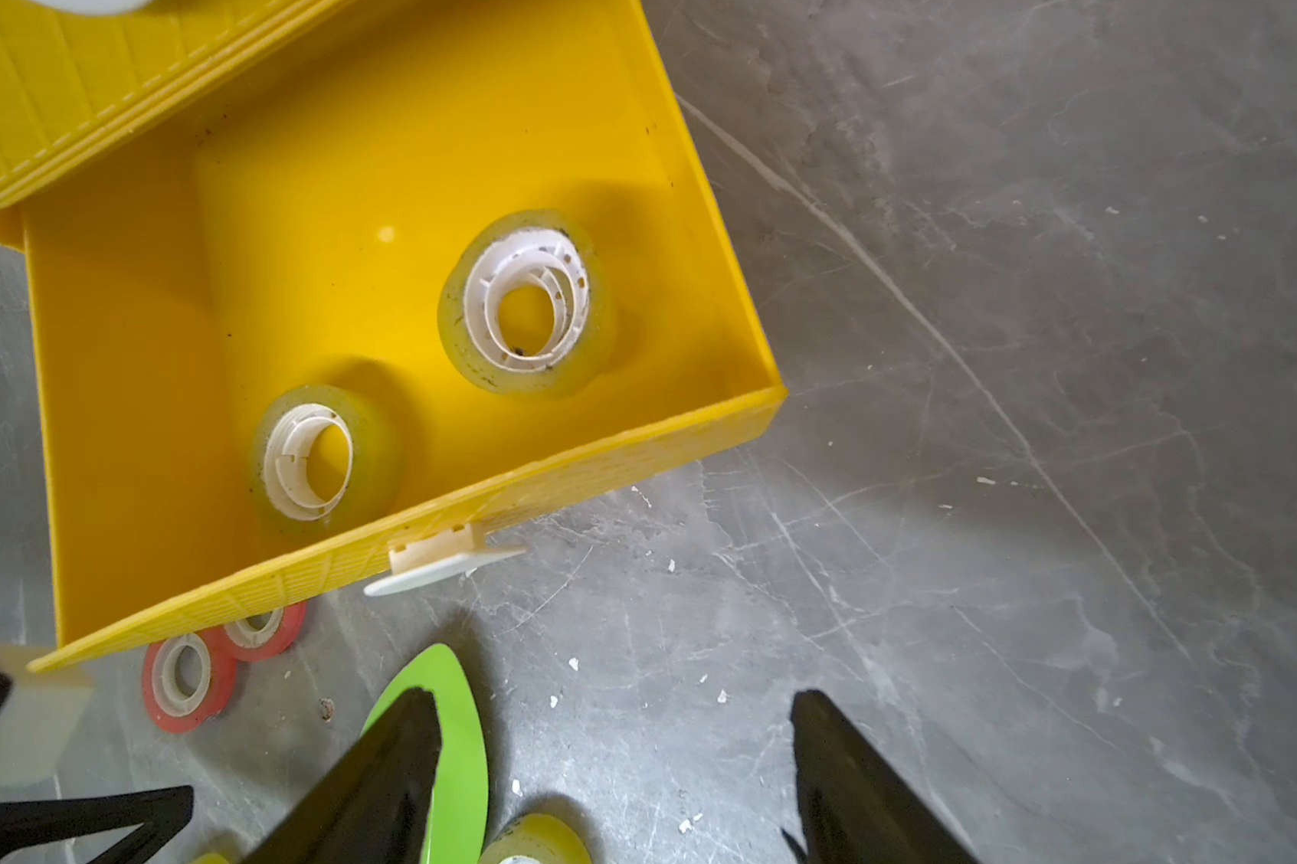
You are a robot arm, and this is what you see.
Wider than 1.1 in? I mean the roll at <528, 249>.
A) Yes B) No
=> A) Yes
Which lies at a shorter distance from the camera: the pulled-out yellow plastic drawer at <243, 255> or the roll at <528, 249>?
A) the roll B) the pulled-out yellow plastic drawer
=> A) the roll
